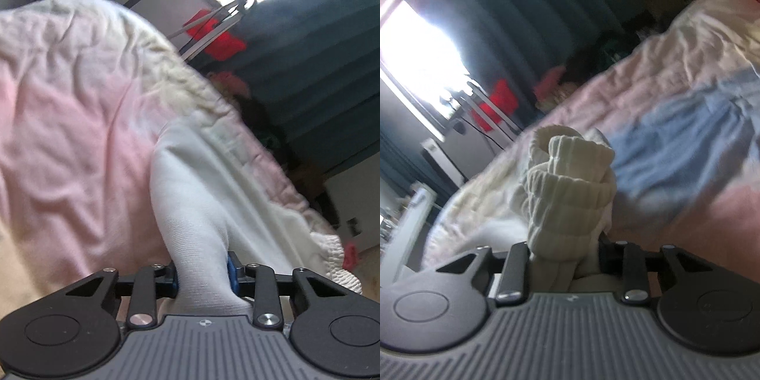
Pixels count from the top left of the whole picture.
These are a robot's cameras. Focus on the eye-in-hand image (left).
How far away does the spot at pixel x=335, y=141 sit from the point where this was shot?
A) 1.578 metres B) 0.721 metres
A
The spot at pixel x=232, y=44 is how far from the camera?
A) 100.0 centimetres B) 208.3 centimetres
A
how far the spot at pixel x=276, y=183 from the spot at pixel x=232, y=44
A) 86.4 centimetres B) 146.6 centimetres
A
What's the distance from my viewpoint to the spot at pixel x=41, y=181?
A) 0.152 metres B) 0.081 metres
A
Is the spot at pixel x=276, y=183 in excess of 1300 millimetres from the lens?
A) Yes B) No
B
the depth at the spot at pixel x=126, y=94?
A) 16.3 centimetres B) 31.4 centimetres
B
